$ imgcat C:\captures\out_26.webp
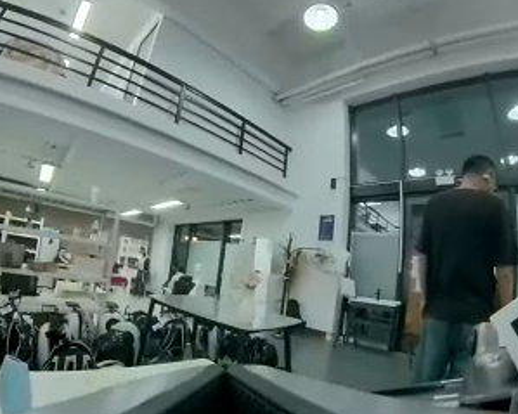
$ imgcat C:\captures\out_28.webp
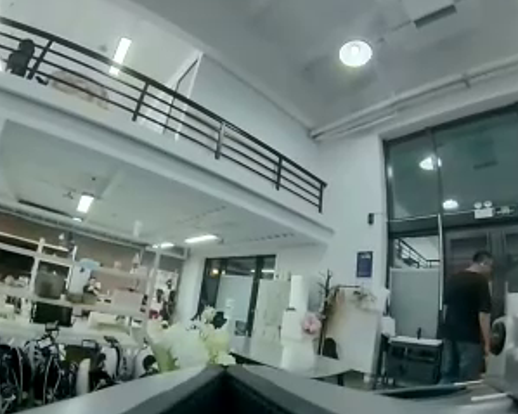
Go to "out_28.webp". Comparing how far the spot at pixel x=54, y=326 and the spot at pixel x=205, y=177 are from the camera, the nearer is the spot at pixel x=54, y=326.
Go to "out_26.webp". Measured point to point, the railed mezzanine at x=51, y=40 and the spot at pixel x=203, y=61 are 2.3 m apart.
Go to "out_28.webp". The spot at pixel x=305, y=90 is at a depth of 5.1 m.
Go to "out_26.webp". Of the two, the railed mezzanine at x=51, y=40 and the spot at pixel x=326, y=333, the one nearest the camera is the railed mezzanine at x=51, y=40.
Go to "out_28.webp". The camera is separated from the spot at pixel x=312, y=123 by 5.5 m.
